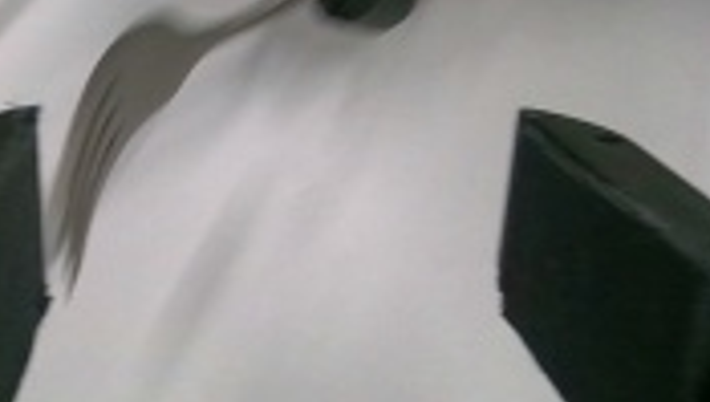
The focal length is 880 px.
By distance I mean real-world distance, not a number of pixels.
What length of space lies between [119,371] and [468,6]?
158 millimetres

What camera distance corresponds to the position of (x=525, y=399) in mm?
196

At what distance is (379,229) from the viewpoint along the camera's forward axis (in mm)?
216

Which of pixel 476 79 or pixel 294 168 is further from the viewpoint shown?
pixel 476 79

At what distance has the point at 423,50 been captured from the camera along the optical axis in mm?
259

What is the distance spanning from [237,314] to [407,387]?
0.039 meters

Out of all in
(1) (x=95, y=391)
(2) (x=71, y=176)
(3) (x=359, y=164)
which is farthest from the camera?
(3) (x=359, y=164)

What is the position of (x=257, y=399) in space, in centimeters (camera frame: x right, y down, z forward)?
(-2.0, 4.0, 18.3)

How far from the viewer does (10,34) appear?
0.775 ft

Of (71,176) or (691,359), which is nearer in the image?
(691,359)

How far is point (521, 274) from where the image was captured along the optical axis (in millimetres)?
102

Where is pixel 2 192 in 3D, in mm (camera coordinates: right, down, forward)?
(-33, -1, 79)

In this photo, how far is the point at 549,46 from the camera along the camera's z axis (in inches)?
10.60

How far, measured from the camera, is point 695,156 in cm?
24.9

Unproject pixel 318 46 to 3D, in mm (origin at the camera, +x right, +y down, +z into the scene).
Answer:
(-11, -44, 253)

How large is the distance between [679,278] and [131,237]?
0.482 ft

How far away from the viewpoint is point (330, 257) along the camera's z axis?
8.21 inches

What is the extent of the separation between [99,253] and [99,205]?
14mm

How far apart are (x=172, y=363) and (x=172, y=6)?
117 mm

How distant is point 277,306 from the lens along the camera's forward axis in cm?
19.8

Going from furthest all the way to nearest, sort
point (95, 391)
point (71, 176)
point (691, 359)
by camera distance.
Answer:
1. point (71, 176)
2. point (95, 391)
3. point (691, 359)

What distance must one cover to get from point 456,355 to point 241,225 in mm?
56
